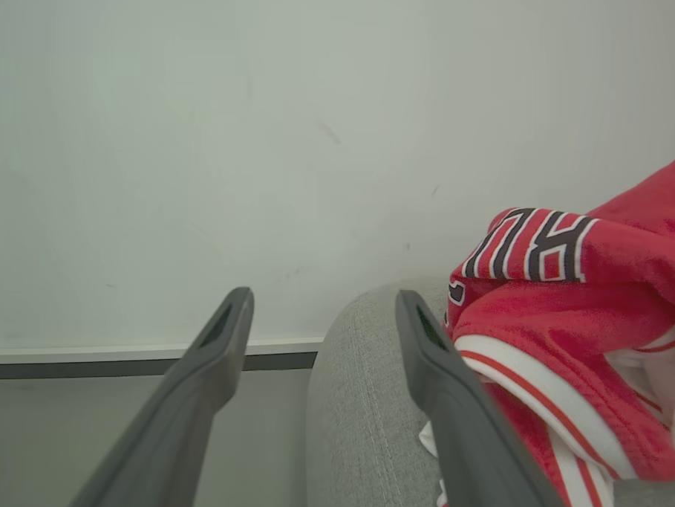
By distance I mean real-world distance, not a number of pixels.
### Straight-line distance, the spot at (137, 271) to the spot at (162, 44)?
12.8 inches.

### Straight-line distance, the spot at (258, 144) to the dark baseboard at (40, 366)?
22.8 inches.

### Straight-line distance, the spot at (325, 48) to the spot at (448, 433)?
19.0 inches.

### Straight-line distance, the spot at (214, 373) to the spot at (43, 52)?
21.3 inches.

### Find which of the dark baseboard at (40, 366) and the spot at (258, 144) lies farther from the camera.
The dark baseboard at (40, 366).

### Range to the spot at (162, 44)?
17.1 inches.

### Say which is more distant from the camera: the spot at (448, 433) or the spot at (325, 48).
The spot at (325, 48).

